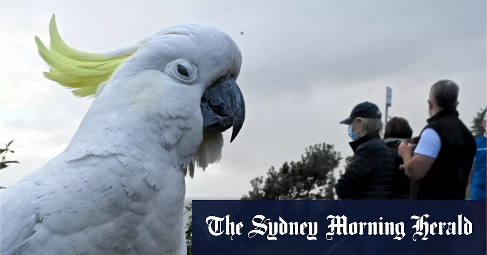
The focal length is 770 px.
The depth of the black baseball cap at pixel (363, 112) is 4.7 metres.
